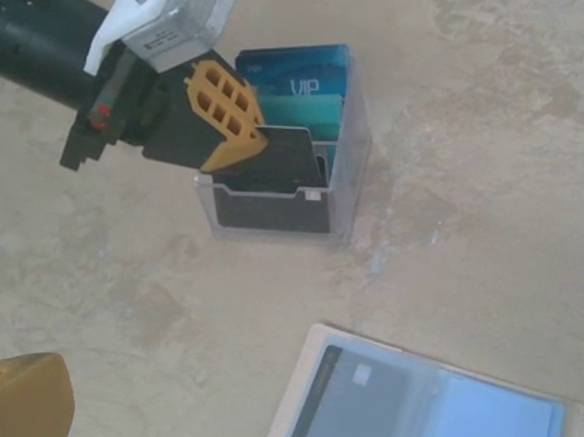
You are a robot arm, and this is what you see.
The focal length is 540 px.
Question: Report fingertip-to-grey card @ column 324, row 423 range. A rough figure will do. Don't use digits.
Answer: Twenty-three centimetres.

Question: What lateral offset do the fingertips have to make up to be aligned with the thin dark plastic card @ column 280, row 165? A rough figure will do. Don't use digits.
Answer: Four centimetres left.

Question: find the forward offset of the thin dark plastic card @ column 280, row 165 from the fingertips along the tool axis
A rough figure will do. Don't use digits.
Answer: Twenty-six centimetres.

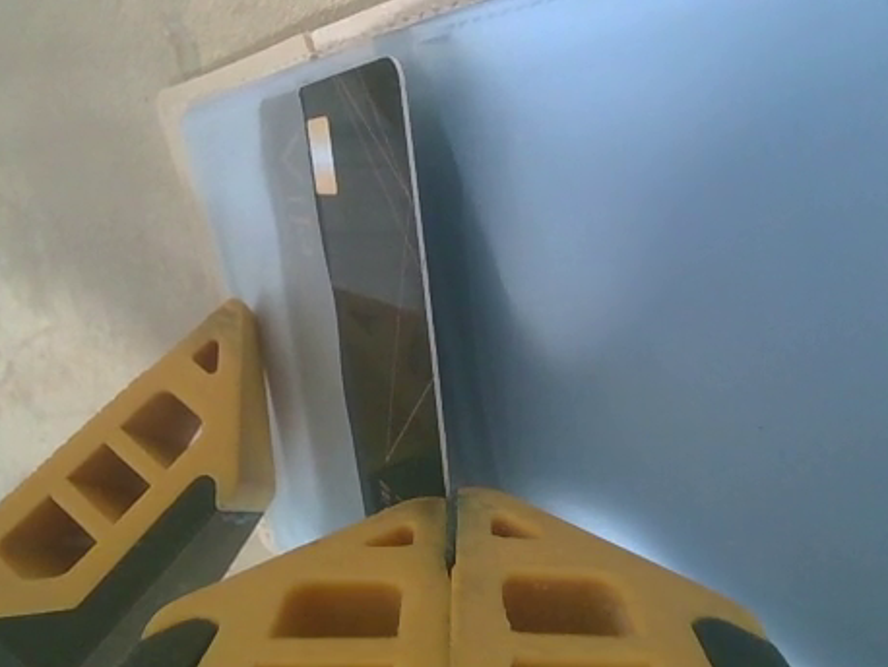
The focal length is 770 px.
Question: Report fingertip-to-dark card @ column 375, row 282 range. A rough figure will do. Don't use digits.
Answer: Four centimetres.

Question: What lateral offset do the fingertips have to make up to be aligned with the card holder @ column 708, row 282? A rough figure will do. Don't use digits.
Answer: Three centimetres right.

